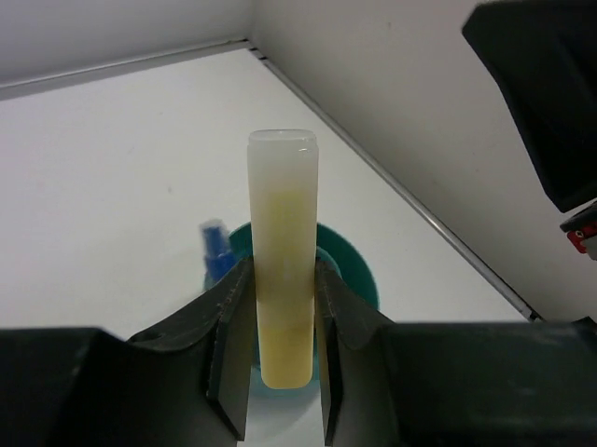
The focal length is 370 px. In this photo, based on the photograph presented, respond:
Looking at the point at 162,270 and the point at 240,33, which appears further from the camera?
the point at 240,33

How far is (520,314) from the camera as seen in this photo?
1.542 ft

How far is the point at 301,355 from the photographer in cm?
15.1

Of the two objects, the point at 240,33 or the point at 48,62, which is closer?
the point at 48,62

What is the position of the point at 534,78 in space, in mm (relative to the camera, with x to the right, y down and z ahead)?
(78, -49, 122)

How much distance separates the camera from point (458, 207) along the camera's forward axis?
550mm

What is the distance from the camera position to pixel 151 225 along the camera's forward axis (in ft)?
1.323

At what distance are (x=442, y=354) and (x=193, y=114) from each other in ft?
1.773

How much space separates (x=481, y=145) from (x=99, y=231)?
476 millimetres

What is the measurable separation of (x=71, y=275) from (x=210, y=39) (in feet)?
1.637

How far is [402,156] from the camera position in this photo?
586mm

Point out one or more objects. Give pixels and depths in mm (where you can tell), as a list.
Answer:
- blue-clear pen (216, 247)
- teal cup (359, 279): 342 mm
- yellow marker (283, 205): 124 mm

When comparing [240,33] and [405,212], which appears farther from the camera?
[240,33]

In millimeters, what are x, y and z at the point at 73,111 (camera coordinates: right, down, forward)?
(-295, -145, 466)

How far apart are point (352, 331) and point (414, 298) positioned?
1.279 feet

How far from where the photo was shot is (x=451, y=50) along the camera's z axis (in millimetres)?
456

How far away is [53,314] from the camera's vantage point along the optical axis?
1.073 ft

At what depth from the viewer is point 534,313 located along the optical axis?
509mm
